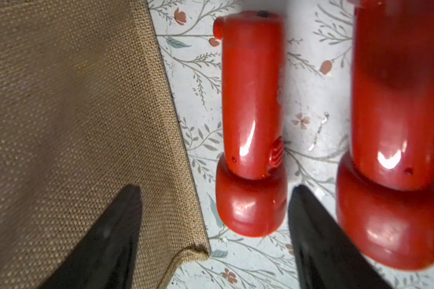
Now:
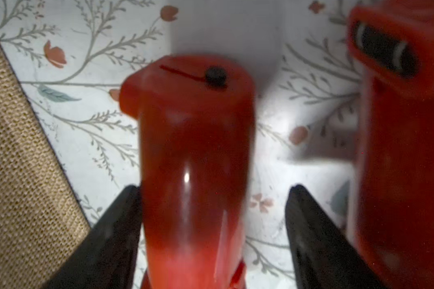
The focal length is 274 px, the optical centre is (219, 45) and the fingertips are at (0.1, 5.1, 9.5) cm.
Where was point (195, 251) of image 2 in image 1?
[252, 114]
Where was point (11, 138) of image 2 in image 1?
[146, 70]
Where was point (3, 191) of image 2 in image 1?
[140, 102]
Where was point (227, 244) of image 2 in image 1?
[271, 119]
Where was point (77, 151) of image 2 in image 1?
[184, 83]
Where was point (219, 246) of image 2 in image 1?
[266, 115]
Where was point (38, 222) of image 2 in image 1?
[154, 130]
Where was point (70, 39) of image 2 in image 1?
[190, 6]
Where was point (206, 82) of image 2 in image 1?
[258, 15]
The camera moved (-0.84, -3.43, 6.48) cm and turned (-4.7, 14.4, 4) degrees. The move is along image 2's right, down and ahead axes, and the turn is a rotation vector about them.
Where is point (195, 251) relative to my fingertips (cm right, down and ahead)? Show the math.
Match in image 1: (252, 114)
Lens distortion: small
Without the rotation = (252, 114) rotated by (4.7, -14.4, -4) degrees = (187, 90)
Parallax in y = 90 - 251 = -161 px
Pixels from centre = 90 - 45 = 45 px
Depth = (focal length * move down - pixels from centre * move ahead) / parallax = (274 * (-3.43) - 45 * 6.48) / (-161) = (-939.82 - 291.6) / (-161) = -1231.42 / (-161) = 7.6 cm
Right of the camera ≈ -0.7 cm
Down from the camera ≈ 5.4 cm
Offset = (right, down, depth) - fingertips = (-0.7, 5.4, 7.6) - (0.1, 5.1, 9.5) = (-0.8, 0.3, -1.9) cm
Between the fingers? yes
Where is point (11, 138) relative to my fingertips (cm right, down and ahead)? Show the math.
Match in image 1: (146, 70)
Lens distortion: small
Without the rotation = (146, 70) rotated by (4.7, -14.4, -4) degrees = (67, 57)
Parallax in y = 57 - 138 = -81 px
Pixels from centre = 57 - 45 = 12 px
Depth = (focal length * move down - pixels from centre * move ahead) / parallax = (274 * (-3.43) - 12 * 6.48) / (-81) = (-939.82 - 77.76) / (-81) = -1017.58 / (-81) = 12.6 cm
Right of the camera ≈ -9.6 cm
Down from the camera ≈ 4.0 cm
Offset = (right, down, depth) - fingertips = (-9.6, 4.0, 12.6) - (0.1, 5.1, 9.5) = (-9.7, -1.1, 3.1) cm
Between the fingers? no
